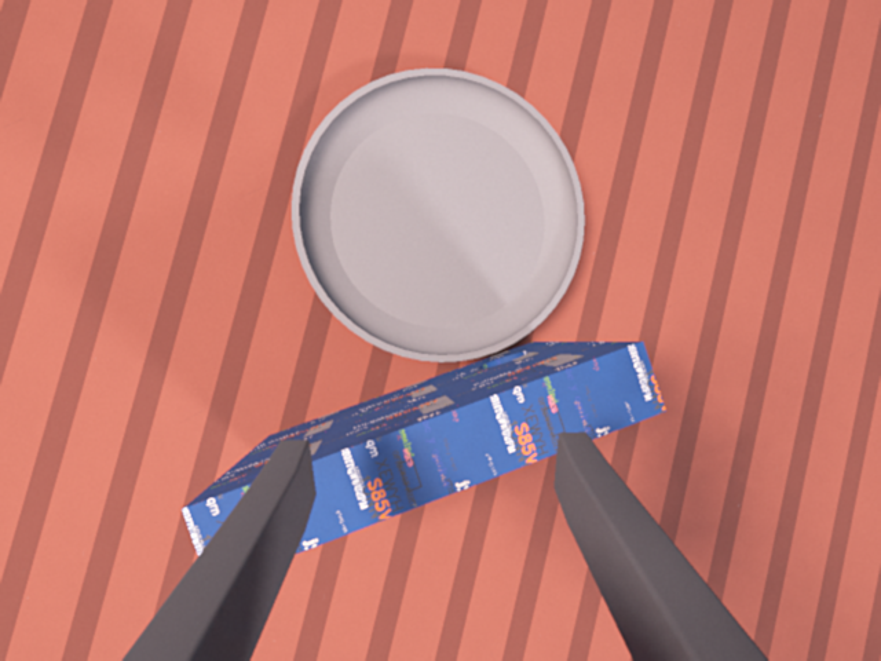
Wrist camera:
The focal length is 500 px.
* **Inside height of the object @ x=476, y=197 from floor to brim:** 1.7 cm
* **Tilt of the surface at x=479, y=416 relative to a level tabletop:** 0°
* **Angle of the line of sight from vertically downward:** 7°
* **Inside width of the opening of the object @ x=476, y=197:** 20.6 cm
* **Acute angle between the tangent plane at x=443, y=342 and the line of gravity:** 63°
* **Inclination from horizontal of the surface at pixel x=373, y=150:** 0°
